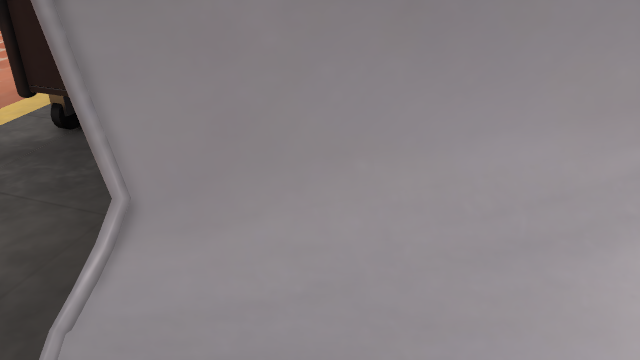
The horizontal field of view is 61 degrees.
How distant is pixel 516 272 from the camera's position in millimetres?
286

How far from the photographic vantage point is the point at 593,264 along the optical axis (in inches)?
11.47

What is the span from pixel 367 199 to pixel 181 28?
0.127 m

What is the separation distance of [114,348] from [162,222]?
5.7 centimetres

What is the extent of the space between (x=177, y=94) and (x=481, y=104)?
0.173 m

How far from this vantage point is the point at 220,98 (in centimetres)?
25.6

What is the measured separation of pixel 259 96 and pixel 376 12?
7.8 cm

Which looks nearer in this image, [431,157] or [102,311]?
[102,311]

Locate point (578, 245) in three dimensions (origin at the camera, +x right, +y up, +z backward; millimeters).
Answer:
(143, -36, -301)

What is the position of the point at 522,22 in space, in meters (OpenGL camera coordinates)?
(0.117, 0.091, -0.314)

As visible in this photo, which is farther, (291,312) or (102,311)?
(291,312)

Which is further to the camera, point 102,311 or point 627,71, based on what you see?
point 627,71

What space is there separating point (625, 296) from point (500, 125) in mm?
112

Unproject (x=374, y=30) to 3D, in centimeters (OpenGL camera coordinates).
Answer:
(2.9, 7.9, -28.7)

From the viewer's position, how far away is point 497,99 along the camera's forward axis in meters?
0.318

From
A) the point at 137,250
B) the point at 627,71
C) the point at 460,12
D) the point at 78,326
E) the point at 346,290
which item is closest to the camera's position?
the point at 78,326

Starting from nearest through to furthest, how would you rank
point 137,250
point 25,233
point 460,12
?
point 137,250
point 460,12
point 25,233

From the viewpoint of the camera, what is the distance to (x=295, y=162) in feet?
0.909

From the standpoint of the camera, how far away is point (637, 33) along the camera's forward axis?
0.325 metres

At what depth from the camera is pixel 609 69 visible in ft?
1.075

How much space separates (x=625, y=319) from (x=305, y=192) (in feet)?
0.542

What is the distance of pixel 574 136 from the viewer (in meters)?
0.328

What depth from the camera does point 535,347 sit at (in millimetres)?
246
